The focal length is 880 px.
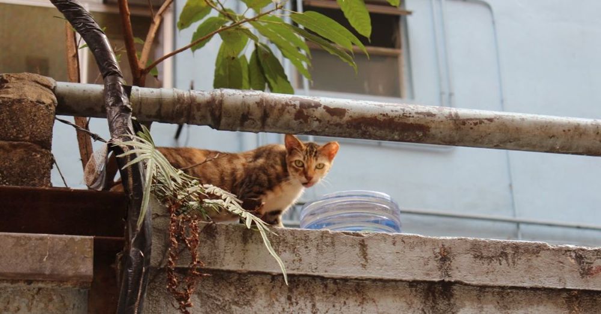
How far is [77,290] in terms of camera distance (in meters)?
2.24

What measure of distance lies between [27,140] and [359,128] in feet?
3.28

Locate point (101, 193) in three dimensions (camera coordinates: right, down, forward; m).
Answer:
(-0.53, 0.10, 2.35)

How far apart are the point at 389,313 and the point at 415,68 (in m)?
6.88

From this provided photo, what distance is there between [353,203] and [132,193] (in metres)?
1.70

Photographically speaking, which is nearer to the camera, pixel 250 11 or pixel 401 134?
pixel 401 134

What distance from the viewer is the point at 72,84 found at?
9.04 feet

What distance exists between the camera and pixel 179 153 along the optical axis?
4.38 meters

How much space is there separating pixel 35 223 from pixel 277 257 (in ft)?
2.11

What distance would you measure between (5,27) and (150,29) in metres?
4.76

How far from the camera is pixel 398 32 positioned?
9.30m

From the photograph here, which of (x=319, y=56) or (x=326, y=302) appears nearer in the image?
(x=326, y=302)

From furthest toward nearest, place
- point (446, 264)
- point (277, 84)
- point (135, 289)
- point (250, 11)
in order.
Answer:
1. point (250, 11)
2. point (277, 84)
3. point (446, 264)
4. point (135, 289)

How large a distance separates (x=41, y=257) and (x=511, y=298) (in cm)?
132

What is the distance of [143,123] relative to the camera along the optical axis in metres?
2.88

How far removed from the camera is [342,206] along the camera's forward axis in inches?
148

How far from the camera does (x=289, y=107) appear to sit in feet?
8.91

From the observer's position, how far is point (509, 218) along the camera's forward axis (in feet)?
28.1

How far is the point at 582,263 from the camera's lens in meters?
2.62

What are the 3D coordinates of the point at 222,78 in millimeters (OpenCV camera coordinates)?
(-314, -315, 3568)

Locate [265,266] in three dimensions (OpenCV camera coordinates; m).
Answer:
(-0.10, 0.30, 2.42)

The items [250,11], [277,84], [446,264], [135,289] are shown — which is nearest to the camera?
[135,289]

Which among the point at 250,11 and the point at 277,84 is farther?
the point at 250,11
